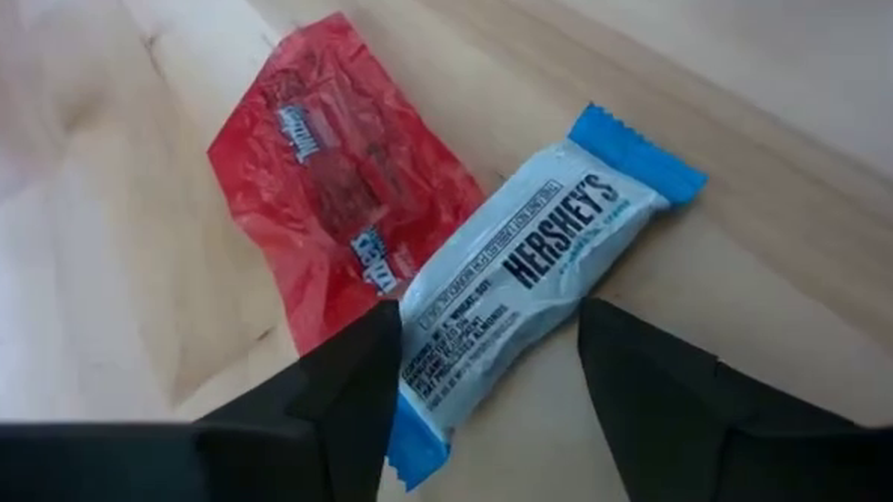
Operator: In the photo, does the red packet located at [351, 193] need to be moved right or left to come in line with the stationary gripper?
Robot: right
Operator: If someone slid the blue multicolour candy packet located at [502, 284] over to the red packet located at [351, 193], would it travel up or down in the frame?
Robot: up
Operator: To bring the red packet located at [351, 193] to the blue multicolour candy packet located at [502, 284], should the robot move it toward the left or the right side of the image?
Robot: right
Operator: Will the fingertips go beyond the red packet located at [351, 193] if the gripper is pushed forward 3 inches? Yes or no?
Robot: yes
